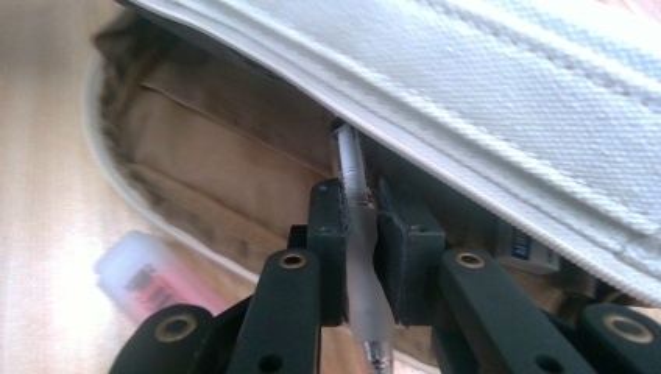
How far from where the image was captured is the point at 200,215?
137 mm

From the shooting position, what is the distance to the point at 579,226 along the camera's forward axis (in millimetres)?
65

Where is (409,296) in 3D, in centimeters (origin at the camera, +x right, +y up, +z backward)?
(1.8, -2.4, -7.5)

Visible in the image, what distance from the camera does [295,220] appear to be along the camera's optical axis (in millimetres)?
136

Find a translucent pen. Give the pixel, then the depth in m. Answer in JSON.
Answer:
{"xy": [354, 194], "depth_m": 0.093}

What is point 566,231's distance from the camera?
66 mm

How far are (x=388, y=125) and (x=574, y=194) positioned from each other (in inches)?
1.52

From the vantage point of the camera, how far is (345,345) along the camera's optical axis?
0.10m

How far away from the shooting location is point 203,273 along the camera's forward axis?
0.13 m

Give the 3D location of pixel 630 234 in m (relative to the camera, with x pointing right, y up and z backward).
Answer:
(0.055, -0.009, -0.061)

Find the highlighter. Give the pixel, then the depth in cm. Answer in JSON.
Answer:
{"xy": [151, 281], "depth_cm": 11.8}

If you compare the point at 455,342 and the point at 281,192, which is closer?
the point at 455,342

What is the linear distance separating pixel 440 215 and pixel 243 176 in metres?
0.08

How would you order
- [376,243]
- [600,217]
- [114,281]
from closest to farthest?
1. [600,217]
2. [376,243]
3. [114,281]

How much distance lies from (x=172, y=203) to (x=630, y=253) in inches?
5.58

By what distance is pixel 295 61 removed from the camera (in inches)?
3.32

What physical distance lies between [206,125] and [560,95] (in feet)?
0.44

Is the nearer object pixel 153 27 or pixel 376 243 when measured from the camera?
pixel 376 243

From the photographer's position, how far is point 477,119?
2.65 inches
